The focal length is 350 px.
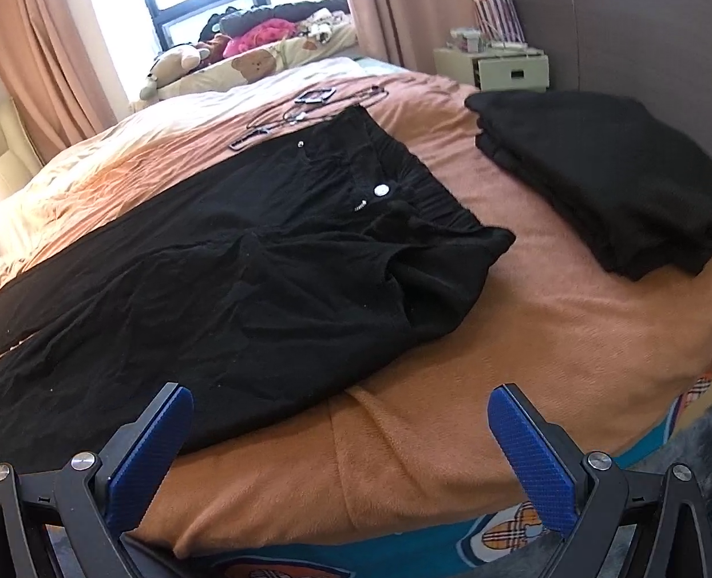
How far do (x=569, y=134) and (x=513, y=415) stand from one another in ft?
1.02

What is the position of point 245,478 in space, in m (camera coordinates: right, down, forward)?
(-0.066, 0.117, 0.191)

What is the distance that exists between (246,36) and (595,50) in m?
1.54

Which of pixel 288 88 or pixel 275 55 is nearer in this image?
pixel 288 88

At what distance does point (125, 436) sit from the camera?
3.02 inches

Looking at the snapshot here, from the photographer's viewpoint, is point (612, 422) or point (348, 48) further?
point (348, 48)

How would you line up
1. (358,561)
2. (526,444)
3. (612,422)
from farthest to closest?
(358,561) → (612,422) → (526,444)

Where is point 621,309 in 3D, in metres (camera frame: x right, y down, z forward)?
(0.202, 0.016, 0.218)

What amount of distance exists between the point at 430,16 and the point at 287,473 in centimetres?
167.6

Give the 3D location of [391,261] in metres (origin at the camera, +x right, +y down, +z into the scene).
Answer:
(0.025, -0.019, 0.252)

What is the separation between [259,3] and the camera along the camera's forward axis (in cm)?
171.5

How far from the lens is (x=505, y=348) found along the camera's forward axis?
22.2 centimetres

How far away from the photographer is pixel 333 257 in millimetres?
276

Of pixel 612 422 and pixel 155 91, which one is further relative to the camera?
pixel 155 91

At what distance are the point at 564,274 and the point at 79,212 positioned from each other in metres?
1.03

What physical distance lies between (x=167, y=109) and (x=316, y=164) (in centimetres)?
102.2

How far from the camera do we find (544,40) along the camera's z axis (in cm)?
103.1

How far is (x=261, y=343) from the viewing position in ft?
0.81

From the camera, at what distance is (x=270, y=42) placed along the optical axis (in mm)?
1364

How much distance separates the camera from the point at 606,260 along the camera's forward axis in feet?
0.80

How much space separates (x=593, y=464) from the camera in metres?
0.07

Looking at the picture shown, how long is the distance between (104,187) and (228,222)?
2.328 ft

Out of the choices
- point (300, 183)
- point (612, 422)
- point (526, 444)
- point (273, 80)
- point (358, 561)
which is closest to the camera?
point (526, 444)
